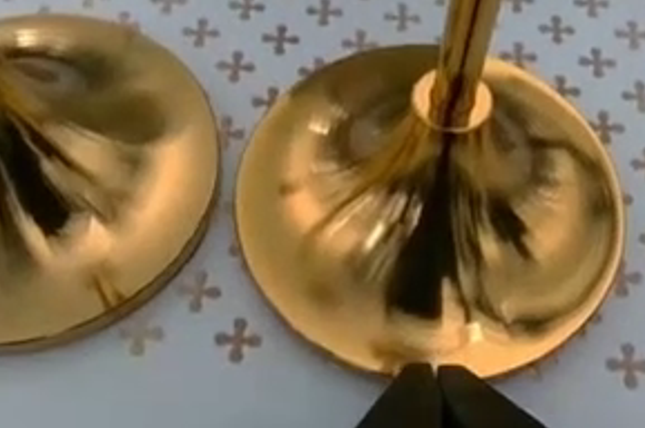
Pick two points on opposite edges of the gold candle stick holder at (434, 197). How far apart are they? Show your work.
Real span ≈ 6.0 cm
Edges: (238, 192), (565, 102)
Span in the image = sqrt((565 - 238)^2 + (192 - 102)^2) = 339 px
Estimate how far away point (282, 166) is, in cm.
12.2
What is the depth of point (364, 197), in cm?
11.4
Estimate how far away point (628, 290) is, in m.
0.124
